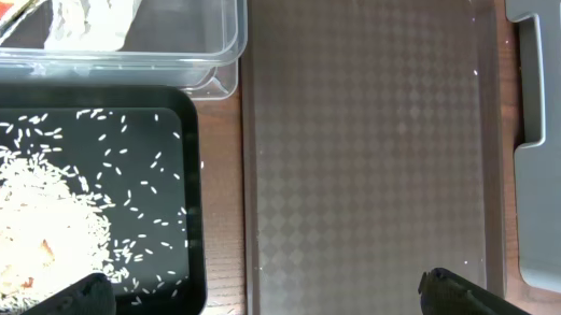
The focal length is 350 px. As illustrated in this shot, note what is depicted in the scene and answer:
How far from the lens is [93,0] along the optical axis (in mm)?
256

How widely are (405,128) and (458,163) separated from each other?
80 mm

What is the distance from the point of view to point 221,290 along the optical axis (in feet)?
1.01

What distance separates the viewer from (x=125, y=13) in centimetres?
26.4

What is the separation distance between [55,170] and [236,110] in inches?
6.20

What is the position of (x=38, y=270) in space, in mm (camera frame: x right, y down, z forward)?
(-190, 88, 260)

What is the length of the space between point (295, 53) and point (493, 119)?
0.25 meters

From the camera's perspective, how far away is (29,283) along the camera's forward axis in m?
0.26

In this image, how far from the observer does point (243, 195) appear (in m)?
0.32

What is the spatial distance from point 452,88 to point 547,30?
0.12 meters

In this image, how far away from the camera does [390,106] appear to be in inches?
14.79

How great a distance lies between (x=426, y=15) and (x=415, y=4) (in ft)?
0.06

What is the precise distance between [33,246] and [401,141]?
1.154 ft

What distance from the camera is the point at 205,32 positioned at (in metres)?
0.31

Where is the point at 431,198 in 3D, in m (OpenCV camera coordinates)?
(0.164, 0.045, 0.387)

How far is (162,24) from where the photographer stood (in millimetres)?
301

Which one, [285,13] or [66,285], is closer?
[66,285]

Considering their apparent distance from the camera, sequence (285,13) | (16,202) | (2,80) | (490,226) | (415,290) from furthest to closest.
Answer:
1. (490,226)
2. (415,290)
3. (285,13)
4. (16,202)
5. (2,80)

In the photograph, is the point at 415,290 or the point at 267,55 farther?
the point at 415,290

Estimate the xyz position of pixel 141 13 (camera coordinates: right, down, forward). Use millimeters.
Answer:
(-119, -124, 296)

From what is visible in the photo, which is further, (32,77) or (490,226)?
(490,226)

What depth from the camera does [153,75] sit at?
0.26 metres

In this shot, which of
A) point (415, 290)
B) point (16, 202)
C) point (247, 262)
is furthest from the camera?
point (415, 290)
